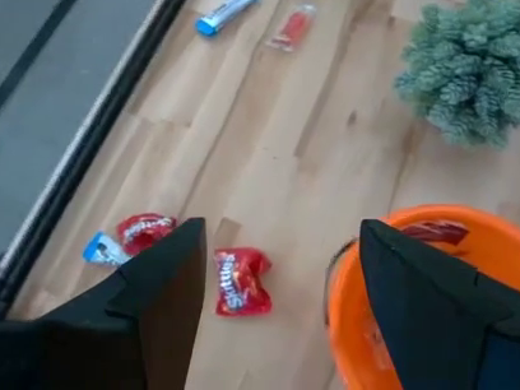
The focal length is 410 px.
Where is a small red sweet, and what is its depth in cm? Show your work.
Pixel: (143, 230)
Edge pixels: (121, 243), (163, 217)
Apparent size = √((163 − 121)² + (243 − 217)²) = 49 px
Real size ≈ 5.2 cm
Distance from the camera = focal length × real size / apparent size = 410 × 5.2 / 49 = 43.5 cm
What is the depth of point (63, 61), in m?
1.66
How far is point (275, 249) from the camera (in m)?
0.44
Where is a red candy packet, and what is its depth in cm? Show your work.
Pixel: (241, 263)
Edge pixels: (242, 247), (242, 315)
Apparent size = 315 − 247 = 68 px
Real size ≈ 6.6 cm
Distance from the camera = focal length × real size / apparent size = 410 × 6.6 / 68 = 39.8 cm
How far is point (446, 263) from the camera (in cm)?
8.0
